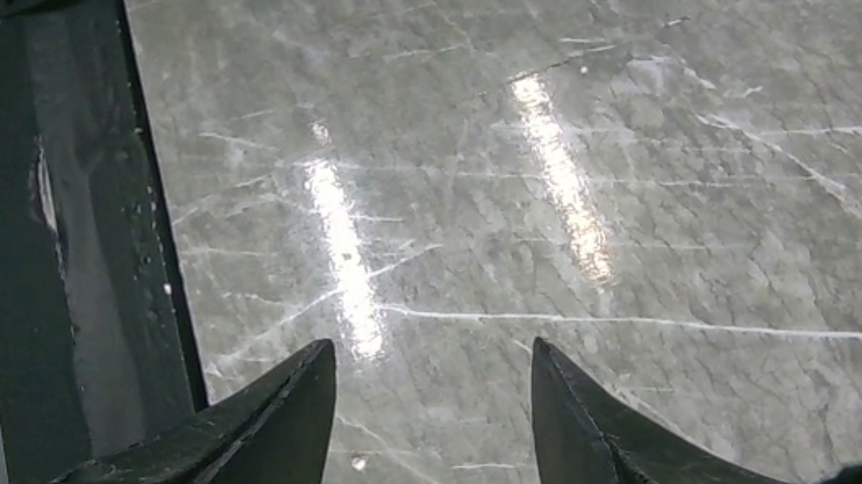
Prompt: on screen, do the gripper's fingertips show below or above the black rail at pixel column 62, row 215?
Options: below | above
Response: below

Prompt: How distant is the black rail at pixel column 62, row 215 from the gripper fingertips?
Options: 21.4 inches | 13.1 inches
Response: 13.1 inches

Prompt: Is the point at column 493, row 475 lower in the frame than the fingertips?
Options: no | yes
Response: yes

